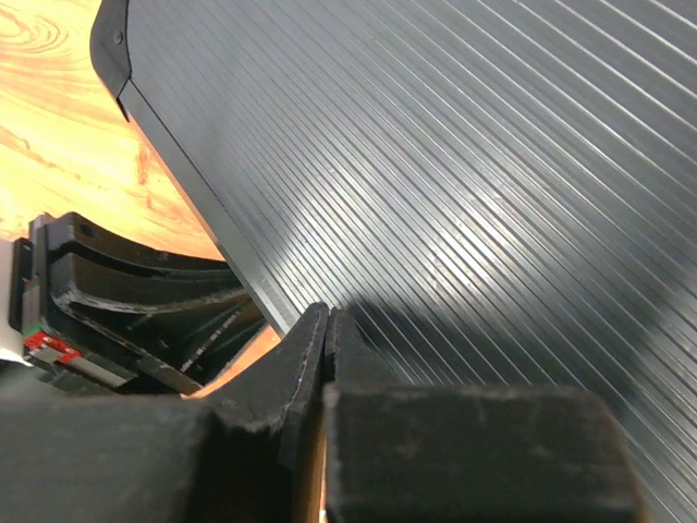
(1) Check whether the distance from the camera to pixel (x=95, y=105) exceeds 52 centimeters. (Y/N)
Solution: N
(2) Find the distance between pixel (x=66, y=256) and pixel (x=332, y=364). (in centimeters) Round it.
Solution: 14 centimeters
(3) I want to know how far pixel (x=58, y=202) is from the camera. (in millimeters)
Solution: 454 millimeters
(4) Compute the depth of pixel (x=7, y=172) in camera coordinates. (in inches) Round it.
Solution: 20 inches
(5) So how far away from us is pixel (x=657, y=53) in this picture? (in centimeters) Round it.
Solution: 10 centimeters
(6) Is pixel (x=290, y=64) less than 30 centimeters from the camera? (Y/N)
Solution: Y
